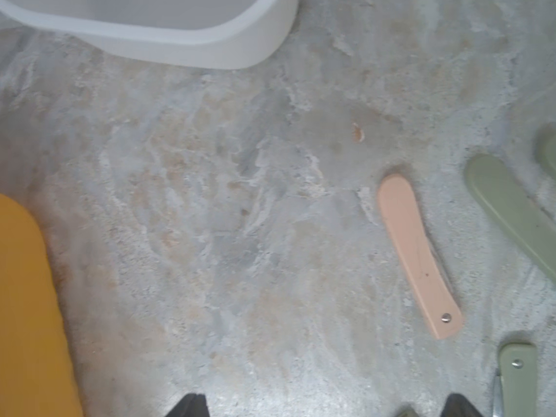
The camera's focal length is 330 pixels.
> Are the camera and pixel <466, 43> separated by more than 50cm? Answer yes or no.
no
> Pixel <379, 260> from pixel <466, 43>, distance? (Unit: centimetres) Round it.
Around 14cm.
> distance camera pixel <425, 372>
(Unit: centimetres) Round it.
The depth is 20cm.
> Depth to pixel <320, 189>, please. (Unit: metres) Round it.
About 0.21m.
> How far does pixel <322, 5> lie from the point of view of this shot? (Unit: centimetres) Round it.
I'd say 21cm.
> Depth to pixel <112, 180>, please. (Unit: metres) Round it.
Pixel <112, 180> sits about 0.24m away.
